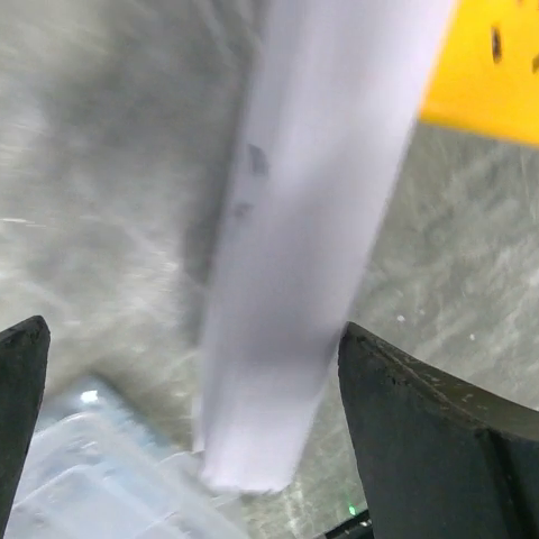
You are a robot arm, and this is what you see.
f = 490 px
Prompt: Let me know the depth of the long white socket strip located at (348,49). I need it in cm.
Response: about 10.3 centimetres

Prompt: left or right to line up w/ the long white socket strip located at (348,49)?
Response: right

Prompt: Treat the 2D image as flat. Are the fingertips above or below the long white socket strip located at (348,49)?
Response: below

